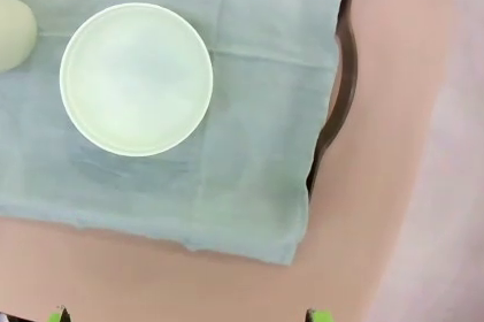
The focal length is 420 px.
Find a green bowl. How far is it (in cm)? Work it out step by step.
Position in the image: (136, 78)
Endpoints: (68, 113), (205, 45)
Size in pixels = sqrt((205 - 68)**2 + (113 - 45)**2) = 153 px
True size ~ 11.7 cm
Depth = focal length * true size / size in pixels = 420 * 11.7 / 153 = 32.1 cm
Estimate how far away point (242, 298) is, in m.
0.412
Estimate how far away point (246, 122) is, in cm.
34.8
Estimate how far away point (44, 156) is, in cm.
37.7
